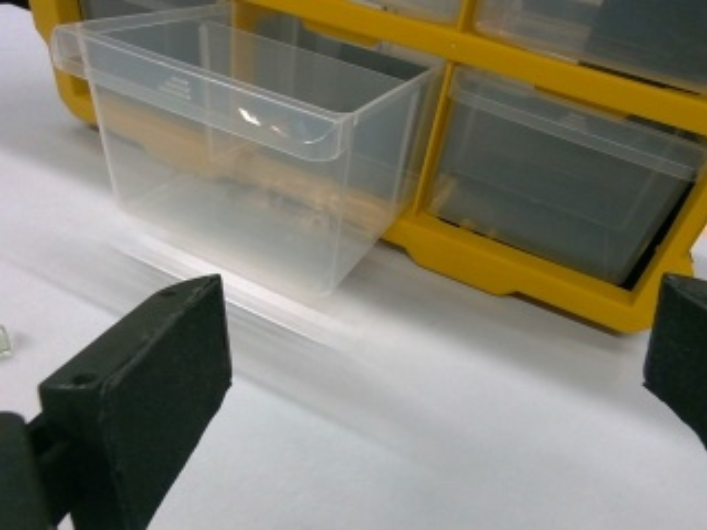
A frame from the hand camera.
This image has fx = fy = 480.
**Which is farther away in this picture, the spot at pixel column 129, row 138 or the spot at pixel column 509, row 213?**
spot at pixel column 509, row 213

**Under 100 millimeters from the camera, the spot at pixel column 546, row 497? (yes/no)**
no

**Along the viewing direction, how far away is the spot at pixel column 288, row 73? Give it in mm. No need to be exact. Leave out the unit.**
256

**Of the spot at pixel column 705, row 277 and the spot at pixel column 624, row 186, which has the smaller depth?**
spot at pixel column 624, row 186

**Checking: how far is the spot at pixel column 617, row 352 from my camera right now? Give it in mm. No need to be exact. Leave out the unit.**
228

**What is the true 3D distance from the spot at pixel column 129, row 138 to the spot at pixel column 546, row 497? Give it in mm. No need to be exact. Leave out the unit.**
211

